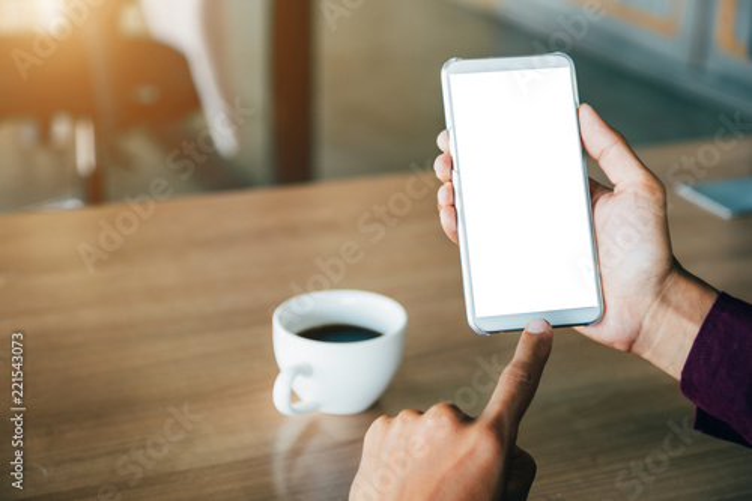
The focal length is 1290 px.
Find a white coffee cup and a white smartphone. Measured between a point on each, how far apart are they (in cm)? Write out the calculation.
White coffee cup: pixel (336, 360), depth ≈ 72.8 cm
White smartphone: pixel (521, 191), depth ≈ 77.1 cm
Gap in the image plane ≈ 14.6 cm
Depth gap = 77.1 - 72.8 = 4.3 cm
Distance = √(gap in the image plane² + depth gap²) = √(14.6² + 4.3²) = 15.2 cm
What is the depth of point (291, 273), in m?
0.92
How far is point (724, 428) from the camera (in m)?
0.74
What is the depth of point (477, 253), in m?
0.76
